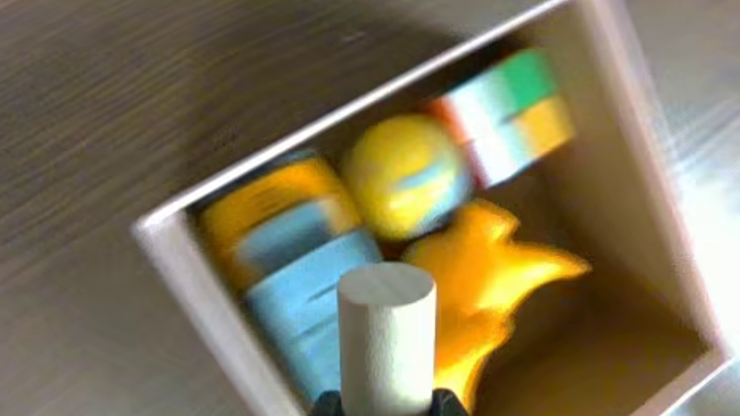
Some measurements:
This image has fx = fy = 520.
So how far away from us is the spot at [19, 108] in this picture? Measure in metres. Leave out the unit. 0.239
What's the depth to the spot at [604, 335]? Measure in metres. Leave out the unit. 0.294
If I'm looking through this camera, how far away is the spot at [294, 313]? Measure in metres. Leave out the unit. 0.201
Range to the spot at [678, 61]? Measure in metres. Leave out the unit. 0.337
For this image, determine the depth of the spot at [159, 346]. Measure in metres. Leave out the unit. 0.261
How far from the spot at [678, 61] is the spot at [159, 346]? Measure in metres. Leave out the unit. 0.362
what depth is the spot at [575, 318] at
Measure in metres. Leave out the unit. 0.318
